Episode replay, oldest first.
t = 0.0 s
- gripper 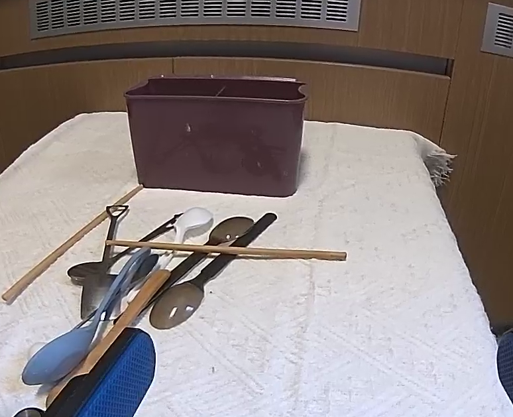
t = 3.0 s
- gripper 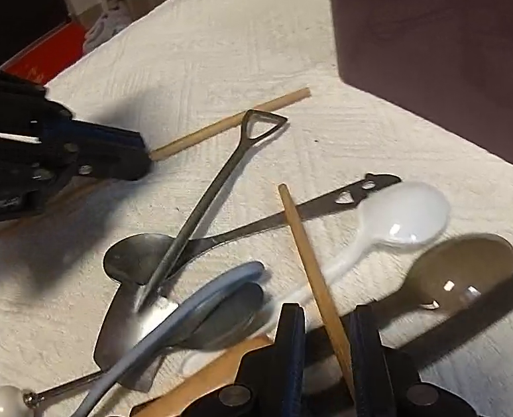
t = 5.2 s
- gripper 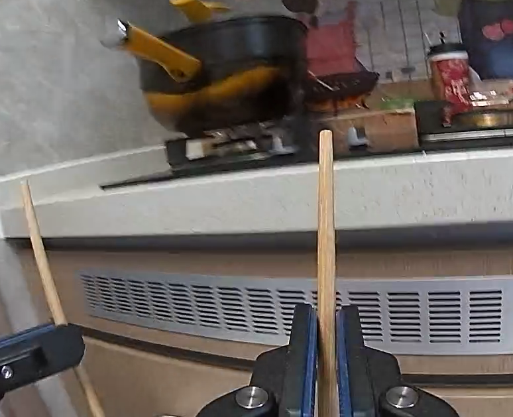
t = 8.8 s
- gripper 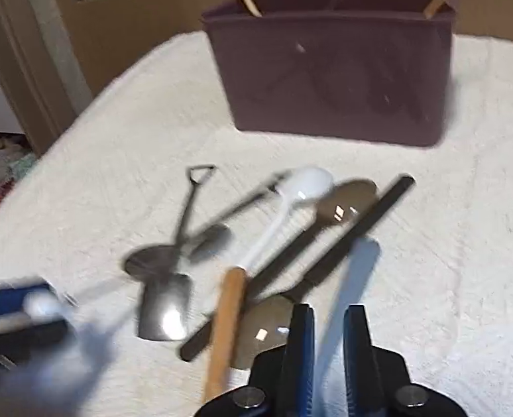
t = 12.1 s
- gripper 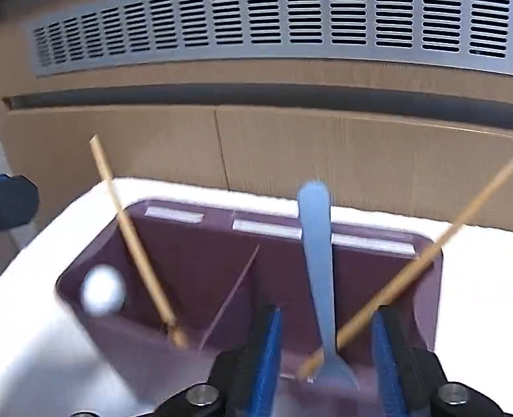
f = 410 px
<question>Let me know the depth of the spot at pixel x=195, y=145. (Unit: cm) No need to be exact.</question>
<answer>45 cm.</answer>
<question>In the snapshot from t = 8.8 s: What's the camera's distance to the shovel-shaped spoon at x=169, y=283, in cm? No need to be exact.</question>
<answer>25 cm.</answer>
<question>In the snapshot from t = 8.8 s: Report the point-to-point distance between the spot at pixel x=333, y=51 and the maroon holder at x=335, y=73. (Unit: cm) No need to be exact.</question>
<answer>2 cm.</answer>
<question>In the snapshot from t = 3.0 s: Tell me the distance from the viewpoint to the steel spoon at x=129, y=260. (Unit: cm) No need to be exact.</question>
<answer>18 cm.</answer>
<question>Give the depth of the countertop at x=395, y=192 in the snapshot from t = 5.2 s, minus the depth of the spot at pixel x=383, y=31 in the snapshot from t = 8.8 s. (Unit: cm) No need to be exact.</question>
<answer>7 cm.</answer>
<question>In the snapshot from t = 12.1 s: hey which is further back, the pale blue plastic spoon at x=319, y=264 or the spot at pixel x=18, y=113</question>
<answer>The spot at pixel x=18, y=113.</answer>
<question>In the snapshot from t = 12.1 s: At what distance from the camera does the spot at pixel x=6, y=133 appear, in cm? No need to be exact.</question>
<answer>63 cm.</answer>
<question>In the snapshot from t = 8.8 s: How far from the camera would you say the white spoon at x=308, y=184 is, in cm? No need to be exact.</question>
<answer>27 cm.</answer>
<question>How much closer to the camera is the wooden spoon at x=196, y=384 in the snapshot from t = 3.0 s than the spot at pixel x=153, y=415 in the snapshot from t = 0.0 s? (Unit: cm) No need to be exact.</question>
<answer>8 cm.</answer>
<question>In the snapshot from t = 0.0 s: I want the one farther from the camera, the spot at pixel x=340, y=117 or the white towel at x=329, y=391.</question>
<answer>The spot at pixel x=340, y=117.</answer>
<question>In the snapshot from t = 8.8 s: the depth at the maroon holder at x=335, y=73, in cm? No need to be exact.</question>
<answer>27 cm.</answer>
